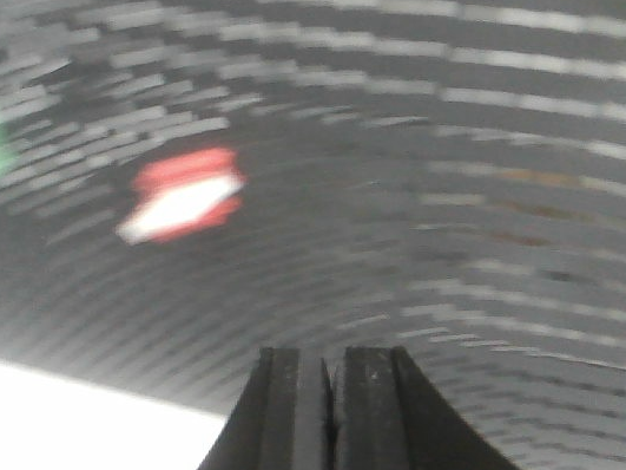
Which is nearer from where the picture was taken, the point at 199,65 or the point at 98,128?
the point at 199,65

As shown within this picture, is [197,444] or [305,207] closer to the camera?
[305,207]

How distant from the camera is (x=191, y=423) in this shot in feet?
1.200

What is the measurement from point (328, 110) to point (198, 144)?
63mm

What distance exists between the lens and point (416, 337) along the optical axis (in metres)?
0.301

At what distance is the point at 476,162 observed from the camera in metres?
0.249

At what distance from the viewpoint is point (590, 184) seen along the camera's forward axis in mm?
244

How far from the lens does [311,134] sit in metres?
0.257

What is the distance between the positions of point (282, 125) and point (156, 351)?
16.2 centimetres

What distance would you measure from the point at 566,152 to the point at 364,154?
0.275 ft

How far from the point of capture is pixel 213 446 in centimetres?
8.0

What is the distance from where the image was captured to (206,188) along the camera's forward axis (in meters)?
0.281

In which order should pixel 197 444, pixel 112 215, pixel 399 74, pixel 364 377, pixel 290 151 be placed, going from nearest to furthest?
1. pixel 364 377
2. pixel 399 74
3. pixel 290 151
4. pixel 112 215
5. pixel 197 444

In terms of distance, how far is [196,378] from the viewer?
0.346 m

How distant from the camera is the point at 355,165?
0.260 meters

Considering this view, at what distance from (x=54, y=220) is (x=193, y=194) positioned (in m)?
0.080

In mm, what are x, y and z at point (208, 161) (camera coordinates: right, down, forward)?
(-49, -34, 274)

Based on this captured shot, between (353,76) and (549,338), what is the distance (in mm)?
160

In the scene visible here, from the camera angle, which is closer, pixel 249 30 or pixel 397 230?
pixel 249 30

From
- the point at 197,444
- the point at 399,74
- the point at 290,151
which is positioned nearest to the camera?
the point at 399,74

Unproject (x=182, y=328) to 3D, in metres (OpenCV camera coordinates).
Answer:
(-0.073, 0.052, 0.330)

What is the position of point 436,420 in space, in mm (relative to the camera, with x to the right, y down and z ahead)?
(18, 27, 84)

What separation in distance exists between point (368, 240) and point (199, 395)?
15.1 centimetres
